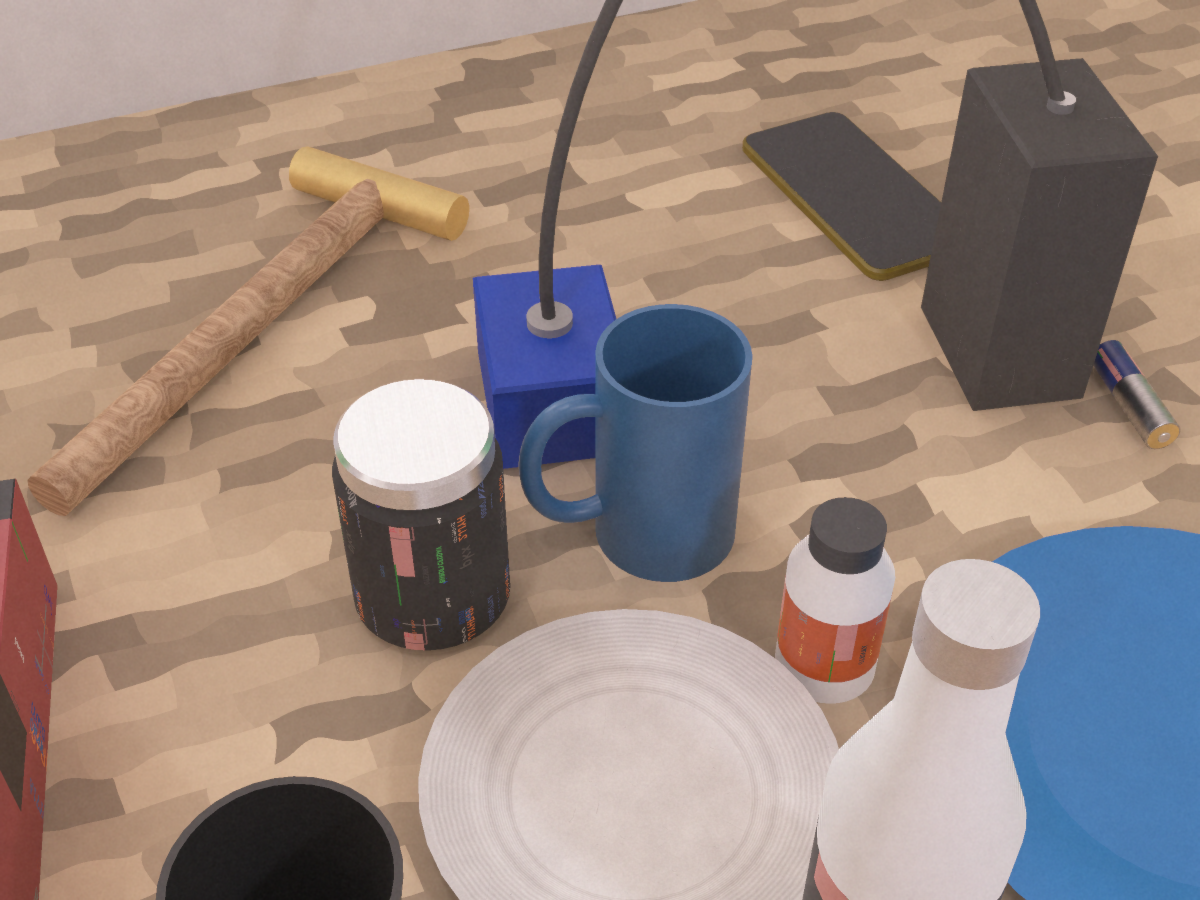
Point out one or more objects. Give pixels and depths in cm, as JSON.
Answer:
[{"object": "jar", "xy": [422, 513], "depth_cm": 60.1}, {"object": "hammer", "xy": [247, 313], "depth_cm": 79.5}]

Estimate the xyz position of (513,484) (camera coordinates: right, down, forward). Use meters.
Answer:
(-0.043, 0.017, 0.737)

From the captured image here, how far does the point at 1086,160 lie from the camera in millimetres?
672

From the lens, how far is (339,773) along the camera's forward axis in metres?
0.62

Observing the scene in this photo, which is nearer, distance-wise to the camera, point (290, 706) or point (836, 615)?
point (836, 615)

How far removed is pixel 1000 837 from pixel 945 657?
0.08 meters

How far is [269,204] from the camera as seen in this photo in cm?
90.4

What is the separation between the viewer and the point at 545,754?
0.62 m

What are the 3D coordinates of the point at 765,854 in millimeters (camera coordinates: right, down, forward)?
(64, 157, 581)

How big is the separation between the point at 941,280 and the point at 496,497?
0.30m

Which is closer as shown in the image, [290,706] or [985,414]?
[290,706]

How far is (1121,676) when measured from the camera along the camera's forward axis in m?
0.65

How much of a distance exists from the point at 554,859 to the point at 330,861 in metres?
0.09

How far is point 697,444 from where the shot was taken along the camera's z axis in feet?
2.07

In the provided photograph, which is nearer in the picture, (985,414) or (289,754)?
(289,754)

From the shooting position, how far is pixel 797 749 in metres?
0.61

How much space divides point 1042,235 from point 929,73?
0.35m

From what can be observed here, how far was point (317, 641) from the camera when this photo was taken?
0.67 m
